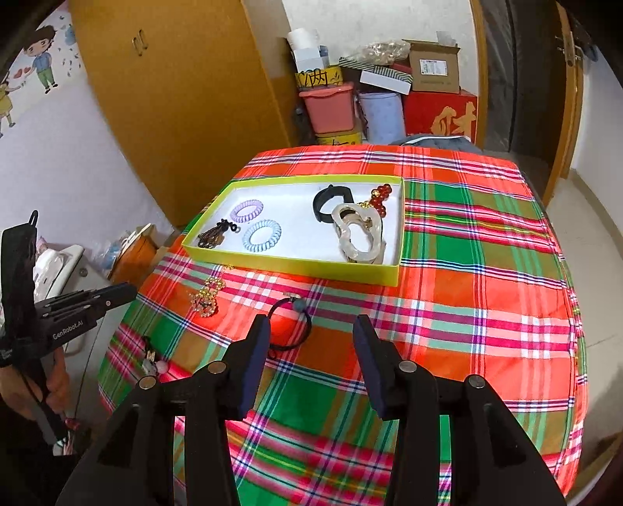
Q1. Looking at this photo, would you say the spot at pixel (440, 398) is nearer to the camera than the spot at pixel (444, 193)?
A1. yep

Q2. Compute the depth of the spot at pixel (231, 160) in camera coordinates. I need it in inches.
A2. around 32.9 in

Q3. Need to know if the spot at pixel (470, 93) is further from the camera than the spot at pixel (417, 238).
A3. yep

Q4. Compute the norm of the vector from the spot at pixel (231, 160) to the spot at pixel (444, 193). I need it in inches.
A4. around 31.2 in

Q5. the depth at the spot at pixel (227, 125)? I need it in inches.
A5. around 28.2 in

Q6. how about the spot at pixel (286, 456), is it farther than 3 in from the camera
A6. yep

